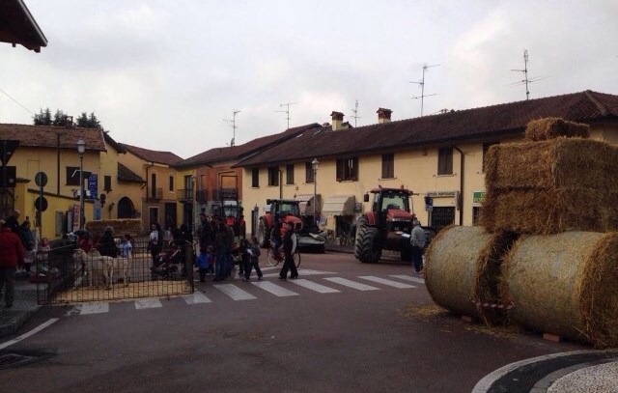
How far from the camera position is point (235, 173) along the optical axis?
48688mm

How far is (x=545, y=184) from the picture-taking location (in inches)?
330

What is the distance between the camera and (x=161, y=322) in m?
9.66

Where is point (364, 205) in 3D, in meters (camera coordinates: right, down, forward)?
(3.34, 0.52, 34.38)

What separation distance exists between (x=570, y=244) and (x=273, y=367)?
4.34 metres

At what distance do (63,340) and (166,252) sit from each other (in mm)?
7248

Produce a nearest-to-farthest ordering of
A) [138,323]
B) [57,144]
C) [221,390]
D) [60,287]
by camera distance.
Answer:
[221,390] → [138,323] → [60,287] → [57,144]

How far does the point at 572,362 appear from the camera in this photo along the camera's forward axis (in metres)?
6.80

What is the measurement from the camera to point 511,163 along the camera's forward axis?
9.00m

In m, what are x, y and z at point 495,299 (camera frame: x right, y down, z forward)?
(2.89, 1.60, 8.84)

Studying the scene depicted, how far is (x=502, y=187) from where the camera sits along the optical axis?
9109mm

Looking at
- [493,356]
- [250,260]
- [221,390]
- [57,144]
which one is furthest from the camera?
[57,144]

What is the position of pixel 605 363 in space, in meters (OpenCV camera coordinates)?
(3.45, 1.94, 6.62)

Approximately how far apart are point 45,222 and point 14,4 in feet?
60.5

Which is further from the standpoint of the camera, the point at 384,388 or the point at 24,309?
the point at 24,309

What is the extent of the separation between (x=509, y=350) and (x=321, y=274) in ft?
30.8

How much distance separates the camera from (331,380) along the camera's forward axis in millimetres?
6141

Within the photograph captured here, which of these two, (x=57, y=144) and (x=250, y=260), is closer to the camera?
(x=250, y=260)

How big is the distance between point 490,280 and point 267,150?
3898 centimetres

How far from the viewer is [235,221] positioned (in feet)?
98.0

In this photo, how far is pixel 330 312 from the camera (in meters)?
10.4

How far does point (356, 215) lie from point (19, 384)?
2958 cm

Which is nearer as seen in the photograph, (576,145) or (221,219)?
(576,145)
